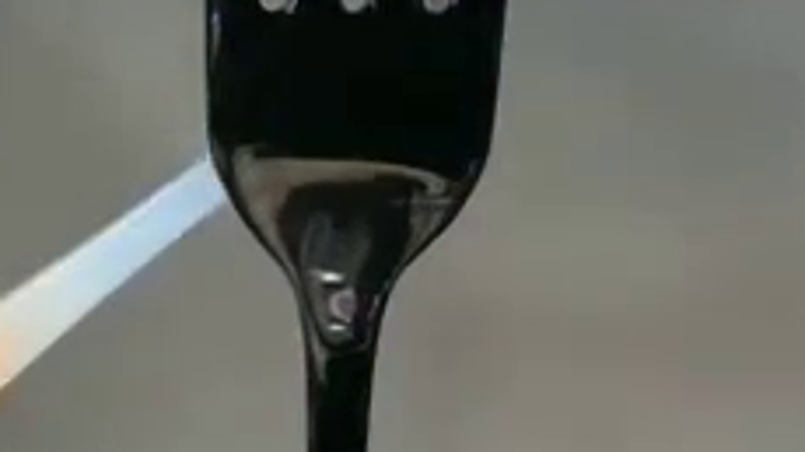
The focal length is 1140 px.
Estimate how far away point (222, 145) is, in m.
0.097
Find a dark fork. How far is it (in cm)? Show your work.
Position in the image: (355, 89)
Opposite edges: (215, 164), (481, 164)
Span in pixels = 481 - 215 = 266 px
Real span ≈ 2.3 cm
Distance from the camera = focal length × real span / span in pixels = 1140 × 2.3 / 266 = 9.9 cm
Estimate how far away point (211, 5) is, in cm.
9.3
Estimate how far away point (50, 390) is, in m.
0.147
